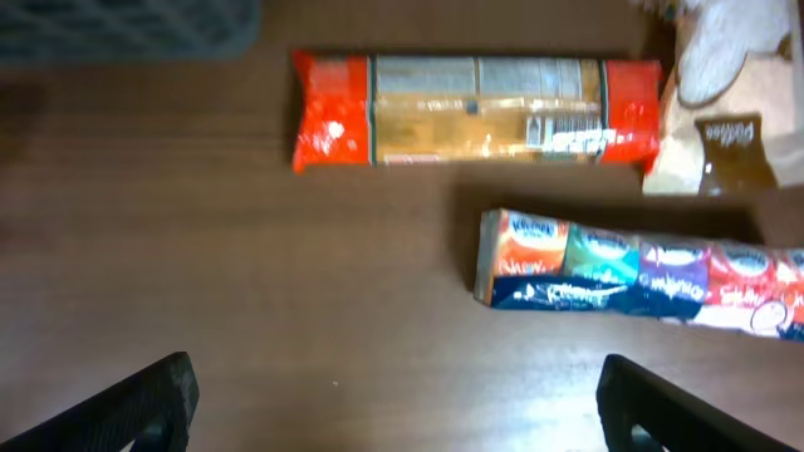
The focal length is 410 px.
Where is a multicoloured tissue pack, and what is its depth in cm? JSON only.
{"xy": [557, 265], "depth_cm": 28.7}
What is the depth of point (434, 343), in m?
0.345
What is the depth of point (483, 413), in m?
0.348
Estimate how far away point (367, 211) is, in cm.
34.1
